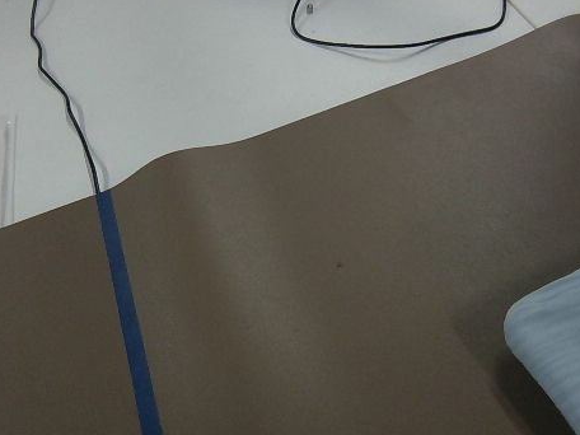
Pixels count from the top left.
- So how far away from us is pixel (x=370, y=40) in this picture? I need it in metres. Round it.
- about 0.60 metres
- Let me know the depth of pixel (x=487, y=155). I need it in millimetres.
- about 358 millimetres
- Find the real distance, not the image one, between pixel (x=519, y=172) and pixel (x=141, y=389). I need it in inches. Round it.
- about 10 inches
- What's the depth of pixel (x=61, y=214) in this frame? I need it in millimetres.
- about 384 millimetres
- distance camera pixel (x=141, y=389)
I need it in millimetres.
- about 305 millimetres
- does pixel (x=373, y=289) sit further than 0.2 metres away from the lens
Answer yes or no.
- yes
